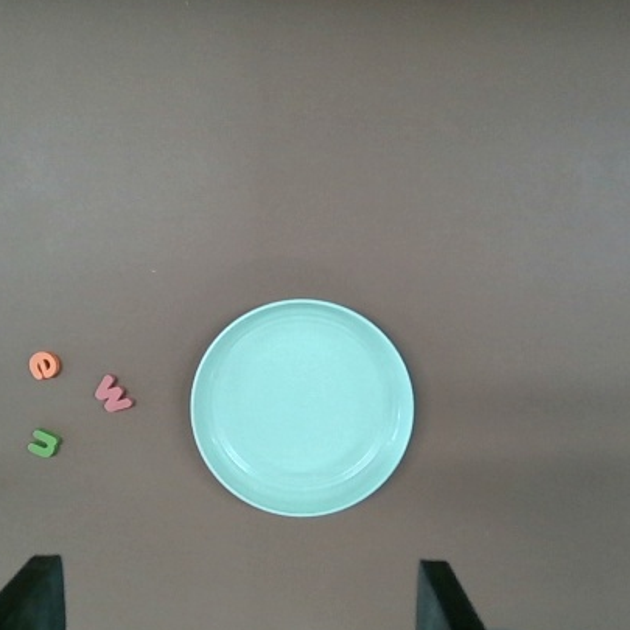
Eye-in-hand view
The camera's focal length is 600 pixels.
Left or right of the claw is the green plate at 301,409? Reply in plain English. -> The green plate at 301,409? right.
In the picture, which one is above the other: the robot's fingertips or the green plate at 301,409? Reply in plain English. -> In the picture, the green plate at 301,409 is above the robot's fingertips.
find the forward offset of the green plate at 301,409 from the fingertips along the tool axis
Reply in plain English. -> 15.4 in in the pointing direction.
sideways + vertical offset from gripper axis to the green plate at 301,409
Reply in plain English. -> It's 1.1 in to the right and 1.5 in down in the gripper's frame.
